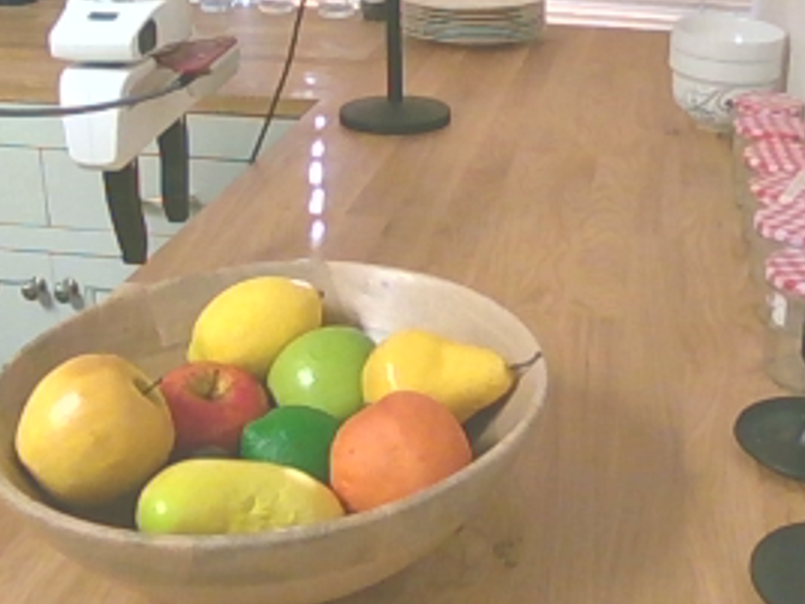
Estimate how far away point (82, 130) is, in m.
0.858
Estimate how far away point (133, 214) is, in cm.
92.8
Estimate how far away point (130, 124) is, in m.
0.890
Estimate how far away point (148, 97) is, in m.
0.921
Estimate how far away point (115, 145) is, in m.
0.862
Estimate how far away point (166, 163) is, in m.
1.014
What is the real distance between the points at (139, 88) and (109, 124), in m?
0.061
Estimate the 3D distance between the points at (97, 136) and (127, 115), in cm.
3.3
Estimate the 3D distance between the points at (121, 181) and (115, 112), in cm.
7.9
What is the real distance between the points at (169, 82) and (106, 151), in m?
0.117
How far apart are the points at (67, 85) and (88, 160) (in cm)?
5.7
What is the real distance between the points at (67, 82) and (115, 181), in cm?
9.5
